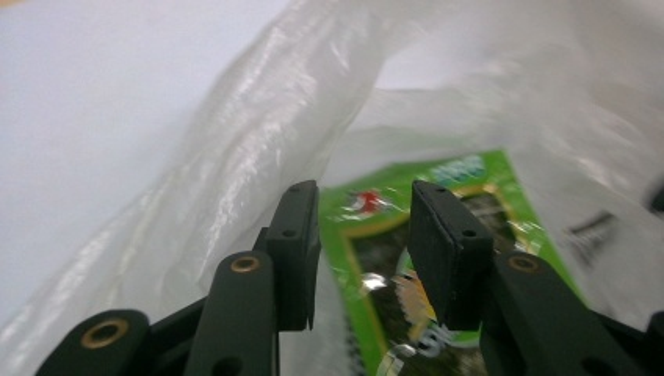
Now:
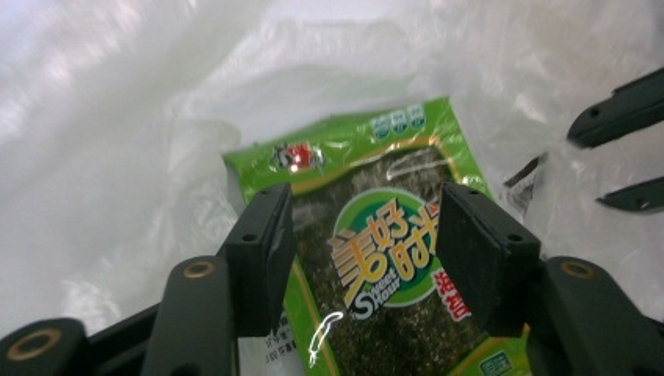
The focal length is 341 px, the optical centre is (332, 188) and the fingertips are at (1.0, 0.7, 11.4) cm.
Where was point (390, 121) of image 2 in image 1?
[450, 170]
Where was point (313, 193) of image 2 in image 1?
[381, 236]
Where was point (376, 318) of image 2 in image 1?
[442, 356]
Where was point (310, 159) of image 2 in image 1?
[377, 203]
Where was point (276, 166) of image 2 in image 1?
[347, 209]
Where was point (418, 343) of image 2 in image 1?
out of view
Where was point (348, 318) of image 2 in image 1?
[414, 354]
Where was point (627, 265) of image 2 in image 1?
out of view
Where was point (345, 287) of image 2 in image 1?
[410, 324]
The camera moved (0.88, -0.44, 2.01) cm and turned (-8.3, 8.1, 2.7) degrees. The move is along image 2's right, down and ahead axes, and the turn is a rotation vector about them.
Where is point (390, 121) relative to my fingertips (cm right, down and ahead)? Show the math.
Same point in image 1: (450, 170)
Lens distortion: small
With the camera's turn undone = (450, 170) rotated by (8.3, -8.1, -2.7) degrees = (398, 117)
Shift in x = 398 - 390 = 8 px, too small to triangulate
Estimated depth ≈ 15.7 cm
Right of the camera = (x - centre x) * depth / focal length = (390 - 332) * 15.7 / 341 = 2.7 cm
Down from the camera = (y - centre y) * depth / focal length = (121 - 188) * 15.7 / 341 = -3.1 cm
From the fingertips = (right, down, depth) - fingertips = (2.7, -3.1, 15.7) - (1.0, 0.7, 11.4) = (1.7, -3.8, 4.3) cm
Between the fingers? no
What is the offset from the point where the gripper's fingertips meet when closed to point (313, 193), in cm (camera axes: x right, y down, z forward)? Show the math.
Same point in image 1: (381, 236)
Lens distortion: small
With the camera's turn undone = (381, 236) rotated by (8.3, -8.1, -2.7) degrees = (333, 185)
Shift in x = 333 - 313 = 20 px
Pixels from centre = 333 - 332 = 1 px
Depth = (focal length * move right - pixels from centre * move ahead) / shift = (341 * 0.88 - 1 * 2.01) / 20 = (300.08 - 2.01) / 20 = 298.07 / 20 = 14.9 cm
Right of the camera = (x - centre x) * depth / focal length = (313 - 332) * 14.9 / 341 = -0.8 cm
Down from the camera = (y - centre y) * depth / focal length = (193 - 188) * 14.9 / 341 = 0.2 cm
From the fingertips = (right, down, depth) - fingertips = (-0.8, 0.2, 14.9) - (1.0, 0.7, 11.4) = (-1.8, -0.5, 3.5) cm
Between the fingers? no
